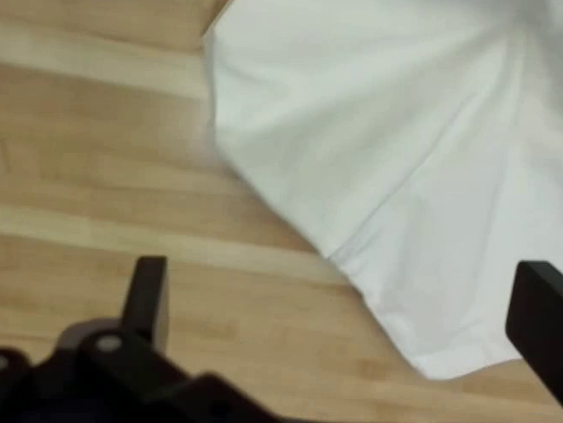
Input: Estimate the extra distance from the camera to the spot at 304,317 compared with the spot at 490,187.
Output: 7.1 cm
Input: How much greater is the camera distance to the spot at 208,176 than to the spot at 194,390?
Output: 30.5 cm
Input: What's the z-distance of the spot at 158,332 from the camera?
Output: 13.1 cm
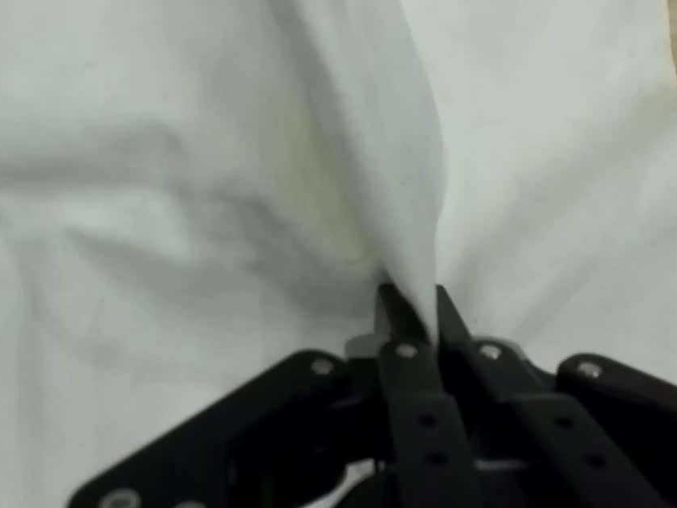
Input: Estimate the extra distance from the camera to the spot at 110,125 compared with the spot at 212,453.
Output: 11.6 cm
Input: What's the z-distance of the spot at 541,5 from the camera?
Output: 22.4 cm
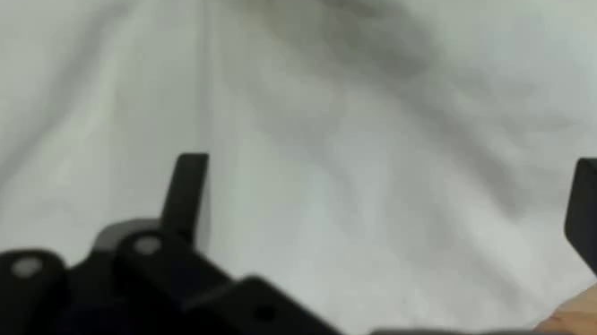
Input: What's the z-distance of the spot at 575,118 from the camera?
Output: 26.2 cm
